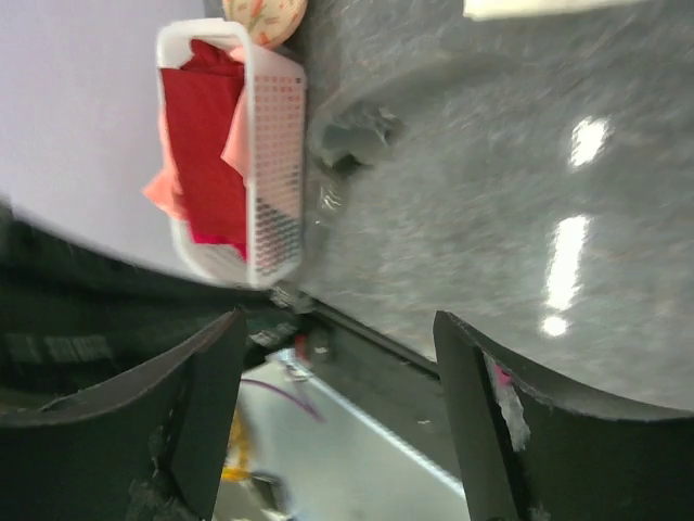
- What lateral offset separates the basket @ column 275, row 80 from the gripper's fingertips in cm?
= 7.4 to the left
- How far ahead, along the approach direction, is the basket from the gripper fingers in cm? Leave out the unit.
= 38.7
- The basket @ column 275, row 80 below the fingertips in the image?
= no
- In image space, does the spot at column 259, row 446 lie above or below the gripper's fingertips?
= below
